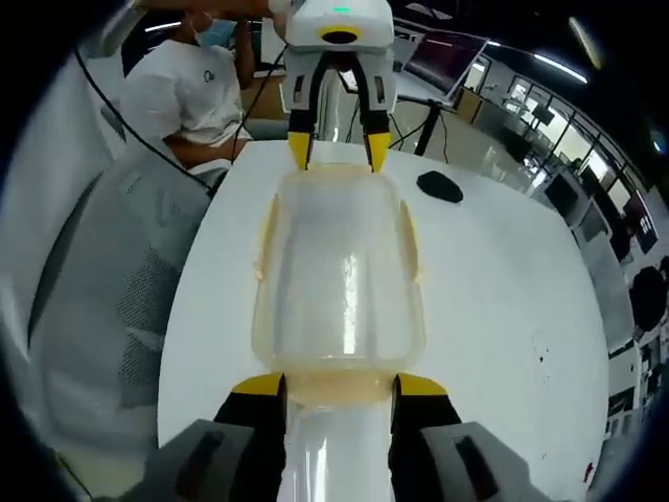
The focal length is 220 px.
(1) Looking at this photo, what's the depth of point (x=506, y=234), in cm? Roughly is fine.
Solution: approx. 38cm
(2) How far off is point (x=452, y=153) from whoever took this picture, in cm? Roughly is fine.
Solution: approx. 217cm
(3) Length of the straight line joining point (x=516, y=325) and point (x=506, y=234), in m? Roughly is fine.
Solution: approx. 0.21m
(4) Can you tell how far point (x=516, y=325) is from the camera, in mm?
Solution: approx. 268mm
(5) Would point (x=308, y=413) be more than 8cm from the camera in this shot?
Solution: yes
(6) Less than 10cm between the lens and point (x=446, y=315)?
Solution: no
